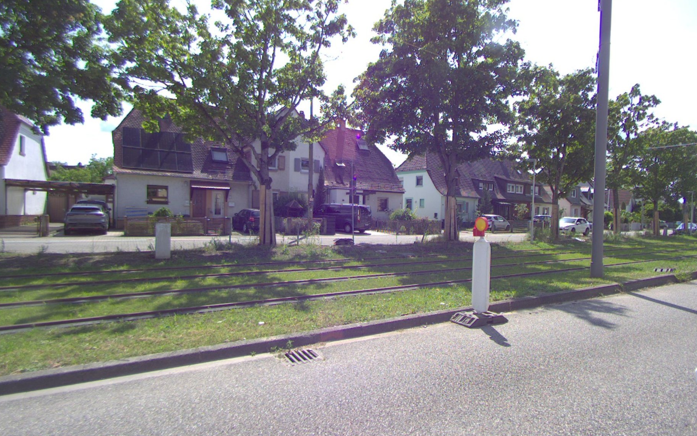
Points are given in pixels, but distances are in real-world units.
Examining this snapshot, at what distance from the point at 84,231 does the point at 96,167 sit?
208ft

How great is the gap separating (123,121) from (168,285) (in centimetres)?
2318

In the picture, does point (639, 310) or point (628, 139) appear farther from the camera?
point (628, 139)

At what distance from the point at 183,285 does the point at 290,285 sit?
217 cm

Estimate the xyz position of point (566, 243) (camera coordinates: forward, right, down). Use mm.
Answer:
(21064, 12311, 1375)

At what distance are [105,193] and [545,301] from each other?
30918mm

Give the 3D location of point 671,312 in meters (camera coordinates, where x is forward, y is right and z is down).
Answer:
(6.27, 5.45, 1.52)

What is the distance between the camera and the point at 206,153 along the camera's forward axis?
2763cm

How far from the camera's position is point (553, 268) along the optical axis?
36.1 ft

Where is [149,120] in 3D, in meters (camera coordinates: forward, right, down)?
(14.99, -7.94, -3.73)

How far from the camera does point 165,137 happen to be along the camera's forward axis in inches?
1050

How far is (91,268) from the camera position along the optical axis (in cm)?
951

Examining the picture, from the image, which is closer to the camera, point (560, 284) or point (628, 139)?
point (560, 284)

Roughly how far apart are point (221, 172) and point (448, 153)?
16.1m

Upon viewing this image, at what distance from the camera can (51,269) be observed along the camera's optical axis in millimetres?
9036

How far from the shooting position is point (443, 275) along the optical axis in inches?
374

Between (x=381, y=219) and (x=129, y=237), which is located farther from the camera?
(x=381, y=219)

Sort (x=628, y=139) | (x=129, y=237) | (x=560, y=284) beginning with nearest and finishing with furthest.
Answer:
(x=560, y=284) < (x=129, y=237) < (x=628, y=139)

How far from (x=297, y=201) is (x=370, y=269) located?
55.1 feet

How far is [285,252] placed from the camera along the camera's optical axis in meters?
13.3

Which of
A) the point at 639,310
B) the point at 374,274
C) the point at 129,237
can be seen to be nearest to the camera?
the point at 639,310

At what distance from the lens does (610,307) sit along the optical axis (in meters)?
6.53

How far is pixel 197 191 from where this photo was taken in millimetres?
26350
